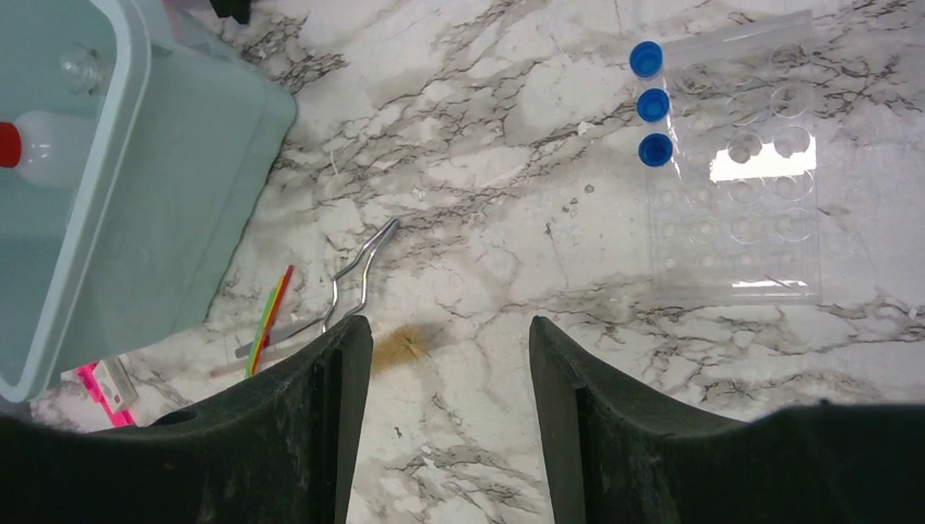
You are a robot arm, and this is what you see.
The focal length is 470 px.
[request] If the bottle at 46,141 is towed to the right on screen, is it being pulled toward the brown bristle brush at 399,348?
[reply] Yes.
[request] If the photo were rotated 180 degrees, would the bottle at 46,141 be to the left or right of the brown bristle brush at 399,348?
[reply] Right.
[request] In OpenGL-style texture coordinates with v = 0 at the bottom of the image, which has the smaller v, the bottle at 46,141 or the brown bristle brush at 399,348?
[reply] The brown bristle brush.
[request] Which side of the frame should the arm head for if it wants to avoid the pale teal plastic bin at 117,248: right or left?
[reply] Right.
